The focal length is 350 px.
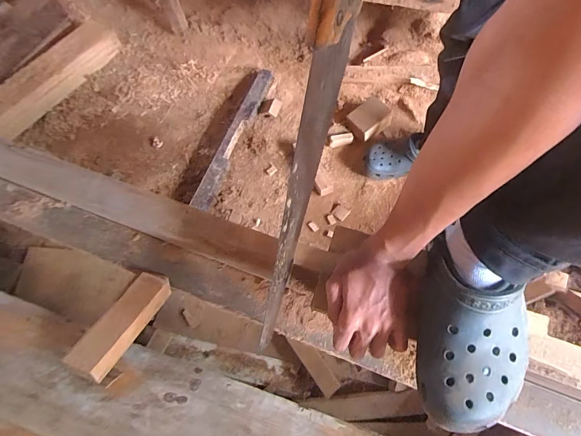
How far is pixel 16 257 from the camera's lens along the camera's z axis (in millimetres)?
1061

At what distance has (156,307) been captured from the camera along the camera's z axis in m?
0.59

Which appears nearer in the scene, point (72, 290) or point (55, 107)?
point (72, 290)

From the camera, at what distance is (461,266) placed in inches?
13.89

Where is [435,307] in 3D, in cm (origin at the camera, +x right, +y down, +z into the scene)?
(16.3, 10.0, 38.1)

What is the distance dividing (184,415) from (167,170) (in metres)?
0.76

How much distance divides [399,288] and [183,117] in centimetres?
98.8

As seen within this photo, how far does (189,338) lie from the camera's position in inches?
34.95

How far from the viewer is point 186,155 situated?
1115 mm

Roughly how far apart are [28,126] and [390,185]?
3.542 feet

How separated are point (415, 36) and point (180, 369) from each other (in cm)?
124.8

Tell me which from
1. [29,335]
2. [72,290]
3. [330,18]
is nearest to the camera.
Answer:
[330,18]

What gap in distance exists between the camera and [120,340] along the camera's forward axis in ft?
1.75

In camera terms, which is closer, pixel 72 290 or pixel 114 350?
pixel 114 350

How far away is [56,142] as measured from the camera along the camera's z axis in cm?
116.8

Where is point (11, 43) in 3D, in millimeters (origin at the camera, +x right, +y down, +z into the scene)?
(-889, -564, 1226)

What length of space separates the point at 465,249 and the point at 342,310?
5.89 inches

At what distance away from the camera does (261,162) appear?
1.07 m

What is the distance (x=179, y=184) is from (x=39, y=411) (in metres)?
0.68

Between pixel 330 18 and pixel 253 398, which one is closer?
pixel 330 18

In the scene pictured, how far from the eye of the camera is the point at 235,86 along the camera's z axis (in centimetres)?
116.9

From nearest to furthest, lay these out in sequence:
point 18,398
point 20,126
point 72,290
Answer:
1. point 18,398
2. point 72,290
3. point 20,126

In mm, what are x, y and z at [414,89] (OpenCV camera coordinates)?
(386, -398, 1047)
